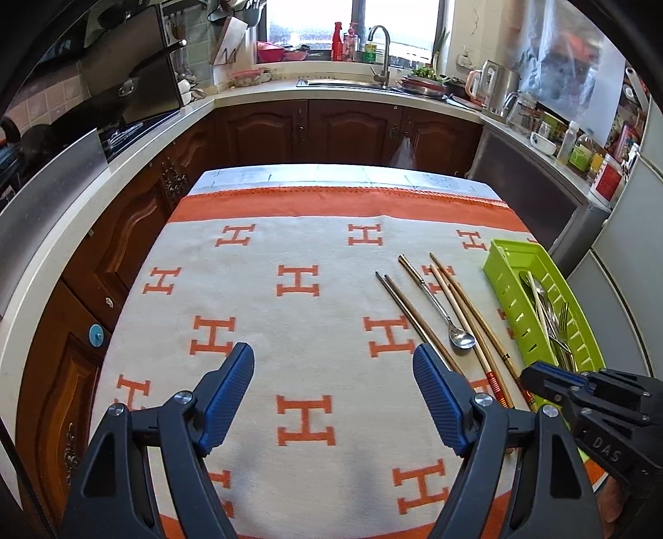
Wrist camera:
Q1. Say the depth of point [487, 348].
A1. The camera sees point [487, 348] at a depth of 22.5 centimeters.

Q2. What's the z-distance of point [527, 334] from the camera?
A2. From where the picture was taken, point [527, 334] is about 21.5 centimeters away.

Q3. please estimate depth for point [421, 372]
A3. Point [421, 372] lies at roughly 10.5 centimeters from the camera.

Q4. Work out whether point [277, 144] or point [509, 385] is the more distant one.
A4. Checking point [277, 144] against point [509, 385], the farther from the camera turns out to be point [277, 144].

